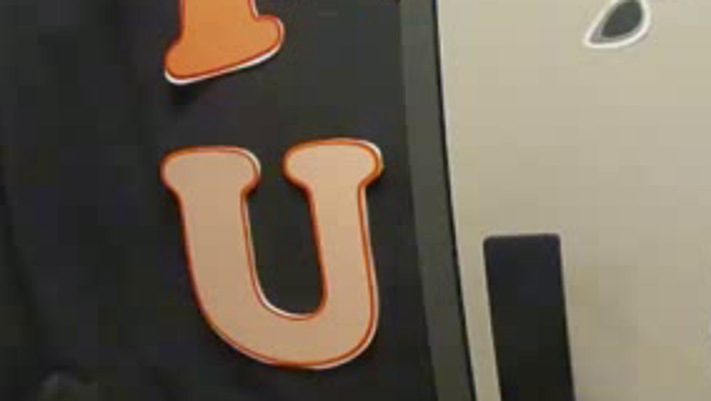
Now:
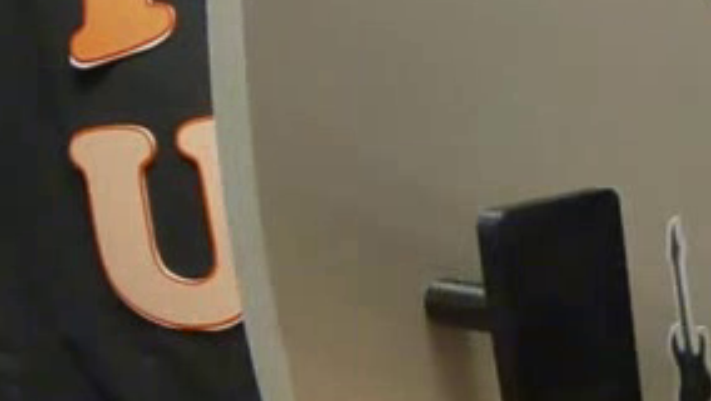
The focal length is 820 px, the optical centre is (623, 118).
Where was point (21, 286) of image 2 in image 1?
[108, 309]
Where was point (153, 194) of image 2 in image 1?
[256, 221]
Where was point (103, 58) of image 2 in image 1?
[203, 74]
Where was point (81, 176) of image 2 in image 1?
[175, 200]
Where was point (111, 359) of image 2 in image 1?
[200, 393]
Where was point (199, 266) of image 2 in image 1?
[305, 300]
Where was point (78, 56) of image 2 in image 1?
[175, 71]
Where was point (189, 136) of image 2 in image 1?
[299, 161]
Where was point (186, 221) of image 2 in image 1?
[293, 251]
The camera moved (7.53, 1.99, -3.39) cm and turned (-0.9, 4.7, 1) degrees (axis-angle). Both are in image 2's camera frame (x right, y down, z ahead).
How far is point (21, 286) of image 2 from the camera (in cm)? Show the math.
Same point in image 1: (108, 309)
Lens distortion: too large to triangulate
Depth by eye ≈ 80.1 cm
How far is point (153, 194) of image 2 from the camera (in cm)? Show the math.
Same point in image 1: (256, 221)
Lens distortion: too large to triangulate
Depth by eye ≈ 80.9 cm
